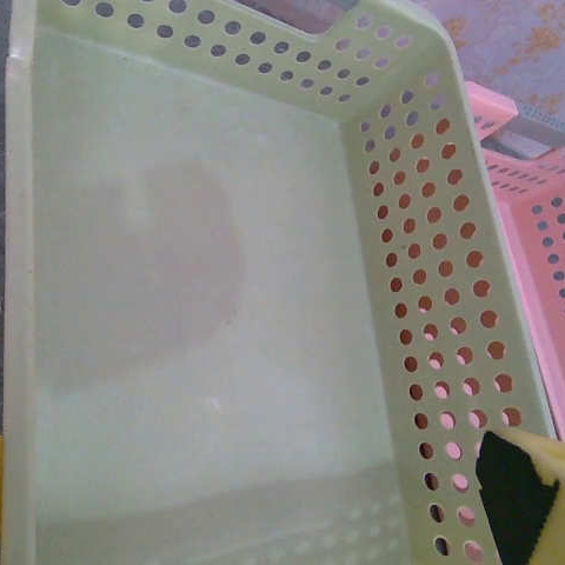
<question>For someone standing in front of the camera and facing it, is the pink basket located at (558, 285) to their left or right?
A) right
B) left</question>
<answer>B</answer>
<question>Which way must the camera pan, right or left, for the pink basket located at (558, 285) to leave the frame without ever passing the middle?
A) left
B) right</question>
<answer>A</answer>
